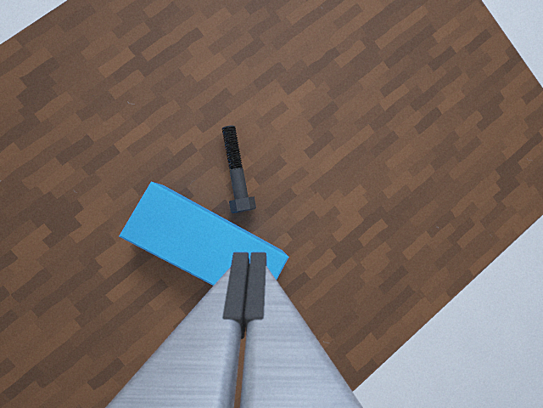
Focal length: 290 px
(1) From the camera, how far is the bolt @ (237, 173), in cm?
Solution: 23.4 centimetres
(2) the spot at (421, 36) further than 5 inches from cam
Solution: yep
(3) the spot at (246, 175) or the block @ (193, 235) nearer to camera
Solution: the block @ (193, 235)
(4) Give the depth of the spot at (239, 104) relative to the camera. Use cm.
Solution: 25.0 centimetres
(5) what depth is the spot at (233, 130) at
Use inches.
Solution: 9.3 inches
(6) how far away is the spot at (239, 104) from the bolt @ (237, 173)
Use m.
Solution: 0.065 metres
